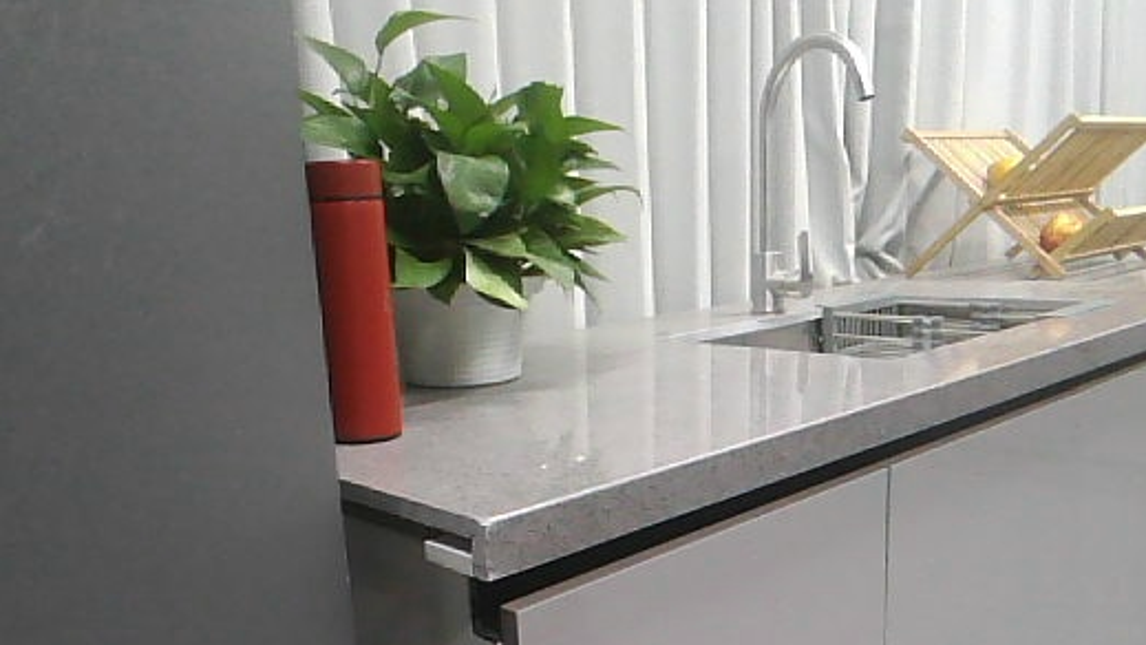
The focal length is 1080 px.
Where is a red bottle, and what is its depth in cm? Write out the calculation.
Pixel: (345, 188)
Edges: (342, 159), (368, 441)
Apparent size = sqrt((368 - 342)^2 + (441 - 159)^2) = 283 px
Actual size ≈ 24.0 cm
Depth = focal length * actual size / apparent size = 1080 * 24.0 / 283 = 91.6 cm
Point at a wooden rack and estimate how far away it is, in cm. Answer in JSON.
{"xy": [1056, 177], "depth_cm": 221.6}
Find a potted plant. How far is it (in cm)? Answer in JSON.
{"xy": [486, 177], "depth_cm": 107.6}
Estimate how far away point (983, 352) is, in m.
1.29
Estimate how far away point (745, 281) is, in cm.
192.7
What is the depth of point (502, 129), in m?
1.11
